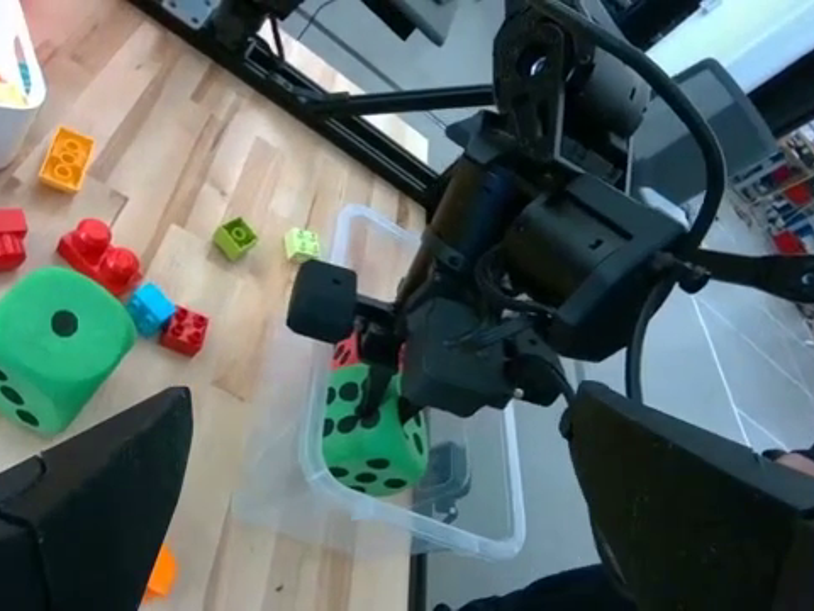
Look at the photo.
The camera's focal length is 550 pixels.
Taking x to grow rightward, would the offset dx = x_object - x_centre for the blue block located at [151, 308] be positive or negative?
negative
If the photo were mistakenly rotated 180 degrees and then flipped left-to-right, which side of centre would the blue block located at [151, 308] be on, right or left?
left
